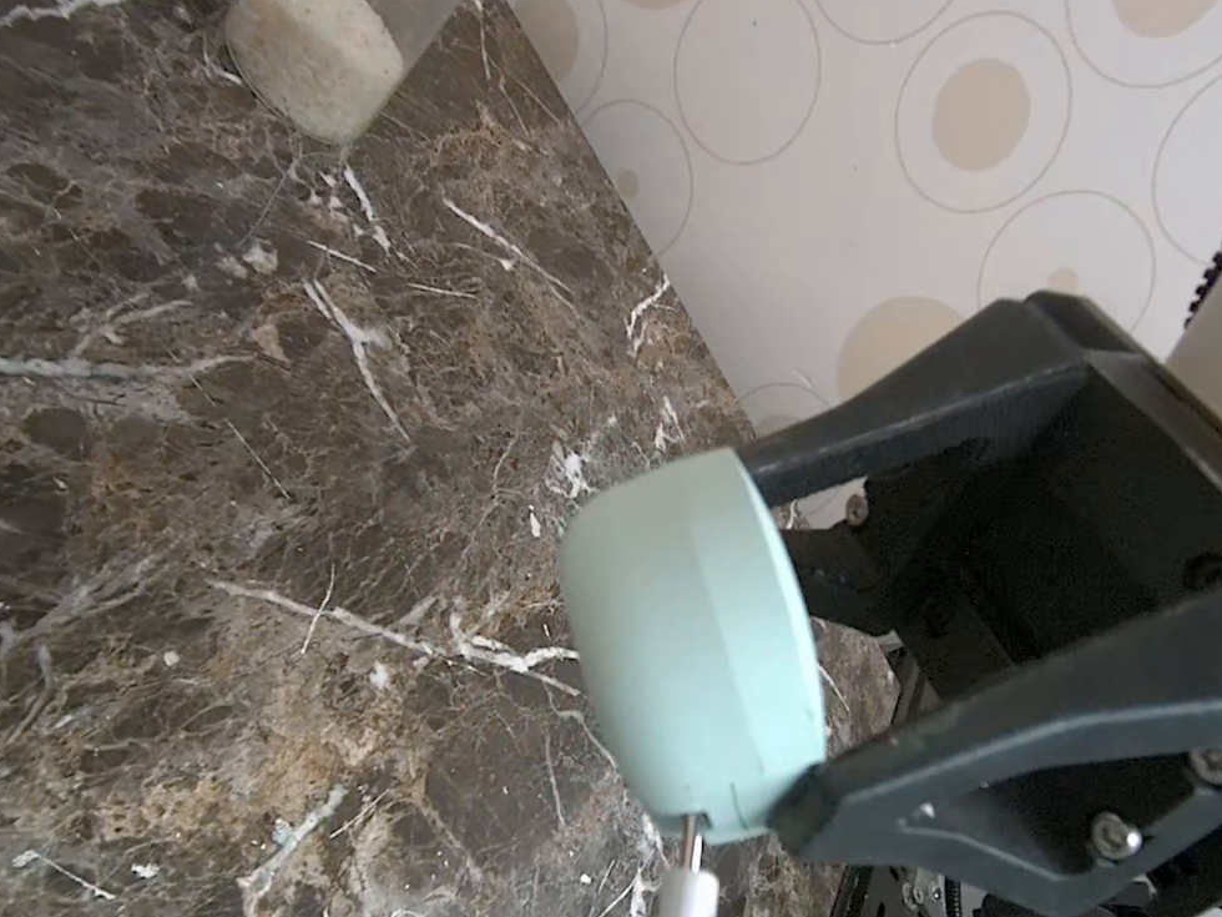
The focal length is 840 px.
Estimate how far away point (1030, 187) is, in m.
0.53
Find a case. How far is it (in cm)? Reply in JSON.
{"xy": [693, 649], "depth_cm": 9.6}
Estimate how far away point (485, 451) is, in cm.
38.3
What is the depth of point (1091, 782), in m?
0.14
